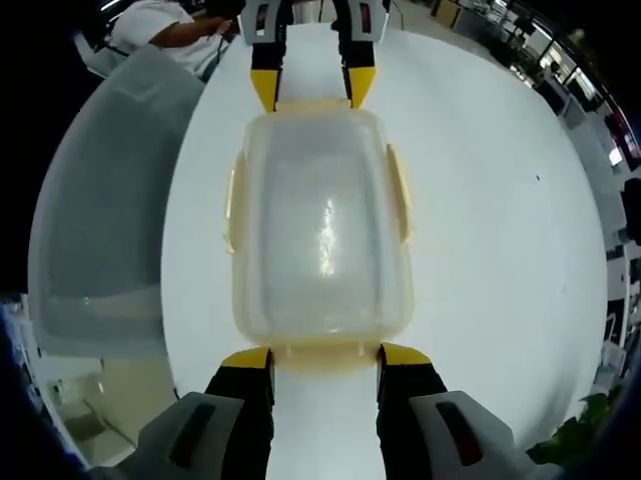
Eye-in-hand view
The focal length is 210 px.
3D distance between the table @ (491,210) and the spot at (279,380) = 31.4cm.
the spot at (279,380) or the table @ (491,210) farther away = The table @ (491,210).
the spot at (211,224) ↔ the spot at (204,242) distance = 2.1cm.
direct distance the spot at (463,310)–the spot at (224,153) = 32.8cm.
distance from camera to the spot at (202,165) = 21.8cm.
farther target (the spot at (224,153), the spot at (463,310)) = The spot at (224,153).
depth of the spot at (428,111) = 23.8cm.
